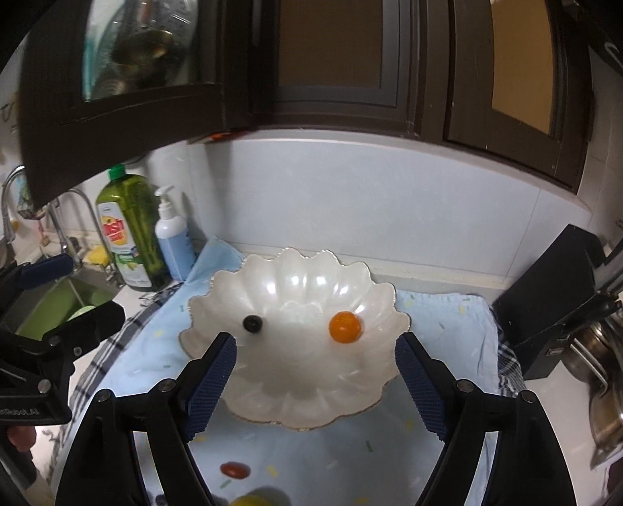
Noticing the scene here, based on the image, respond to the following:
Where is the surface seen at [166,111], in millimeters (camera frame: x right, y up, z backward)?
(-164, 163, -213)

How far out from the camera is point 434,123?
0.319 metres

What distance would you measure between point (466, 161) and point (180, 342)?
44.4 centimetres

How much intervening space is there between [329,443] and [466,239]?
13.98 inches

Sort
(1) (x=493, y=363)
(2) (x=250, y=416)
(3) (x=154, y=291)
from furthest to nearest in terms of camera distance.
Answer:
(3) (x=154, y=291) → (1) (x=493, y=363) → (2) (x=250, y=416)

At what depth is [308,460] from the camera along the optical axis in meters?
0.193

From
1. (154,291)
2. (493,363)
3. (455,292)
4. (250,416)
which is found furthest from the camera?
(154,291)

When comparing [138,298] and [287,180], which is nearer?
[287,180]

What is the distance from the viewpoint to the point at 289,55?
36.6 centimetres

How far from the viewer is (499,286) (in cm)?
36.4

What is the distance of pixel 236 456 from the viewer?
0.628 feet

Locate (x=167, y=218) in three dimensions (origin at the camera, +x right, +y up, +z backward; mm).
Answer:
(-243, 61, -365)

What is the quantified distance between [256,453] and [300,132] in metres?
0.430

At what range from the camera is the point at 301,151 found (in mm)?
328

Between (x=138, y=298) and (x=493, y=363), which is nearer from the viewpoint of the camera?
(x=493, y=363)

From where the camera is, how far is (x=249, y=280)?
38.0cm

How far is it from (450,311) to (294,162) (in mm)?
336

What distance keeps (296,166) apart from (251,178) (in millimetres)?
75

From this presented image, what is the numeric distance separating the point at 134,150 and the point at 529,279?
54.0 centimetres

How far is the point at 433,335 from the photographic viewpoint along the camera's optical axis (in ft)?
1.060

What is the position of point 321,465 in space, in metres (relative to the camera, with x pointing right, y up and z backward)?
(0.010, -0.220, -0.188)

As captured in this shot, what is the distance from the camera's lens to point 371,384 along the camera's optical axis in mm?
237

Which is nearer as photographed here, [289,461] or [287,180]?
[289,461]
